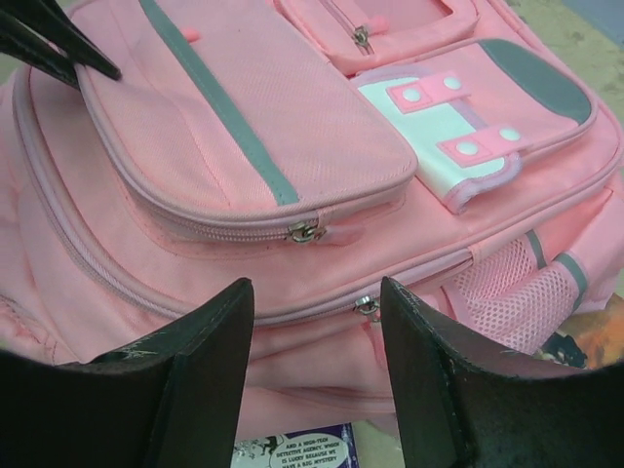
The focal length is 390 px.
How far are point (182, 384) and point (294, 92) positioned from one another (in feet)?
0.566

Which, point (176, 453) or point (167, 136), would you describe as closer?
point (176, 453)

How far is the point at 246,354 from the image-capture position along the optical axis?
131 millimetres

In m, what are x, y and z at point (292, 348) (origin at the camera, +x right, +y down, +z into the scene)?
(-0.013, 0.051, 0.180)

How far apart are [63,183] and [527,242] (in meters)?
0.257

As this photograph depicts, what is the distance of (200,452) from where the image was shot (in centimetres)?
8.2

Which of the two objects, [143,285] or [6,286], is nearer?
[143,285]

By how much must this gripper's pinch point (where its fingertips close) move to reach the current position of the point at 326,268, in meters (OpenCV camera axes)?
(0.004, -0.005, 0.027)

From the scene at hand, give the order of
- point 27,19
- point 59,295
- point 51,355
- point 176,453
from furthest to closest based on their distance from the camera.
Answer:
point 51,355 → point 59,295 → point 27,19 → point 176,453

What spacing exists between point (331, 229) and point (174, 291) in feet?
0.233

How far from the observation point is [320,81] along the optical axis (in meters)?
0.219

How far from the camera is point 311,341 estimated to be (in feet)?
0.595

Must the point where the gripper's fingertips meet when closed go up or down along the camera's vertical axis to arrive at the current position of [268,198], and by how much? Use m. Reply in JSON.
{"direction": "up", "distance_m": 0.035}

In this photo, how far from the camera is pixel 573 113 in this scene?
0.265 metres

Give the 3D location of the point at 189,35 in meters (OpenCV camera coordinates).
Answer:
(-0.075, -0.117, 0.218)

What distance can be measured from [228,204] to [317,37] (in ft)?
0.623

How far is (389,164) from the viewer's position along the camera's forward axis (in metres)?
0.187

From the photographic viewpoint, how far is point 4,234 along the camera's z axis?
7.88 inches

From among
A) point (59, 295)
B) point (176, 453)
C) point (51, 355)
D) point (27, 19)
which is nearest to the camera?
point (176, 453)

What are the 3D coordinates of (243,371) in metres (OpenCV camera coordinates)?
(-0.025, 0.043, 0.125)

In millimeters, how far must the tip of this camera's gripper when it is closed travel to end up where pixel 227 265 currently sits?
43

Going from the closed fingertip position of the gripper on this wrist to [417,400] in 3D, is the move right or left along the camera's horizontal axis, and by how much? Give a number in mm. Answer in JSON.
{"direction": "right", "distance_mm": 25}

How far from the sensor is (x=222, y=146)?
166 mm

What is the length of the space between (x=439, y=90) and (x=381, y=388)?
0.648 ft

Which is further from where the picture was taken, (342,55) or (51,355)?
(342,55)

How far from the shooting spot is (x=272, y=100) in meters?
0.197

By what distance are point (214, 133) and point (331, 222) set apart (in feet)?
0.214
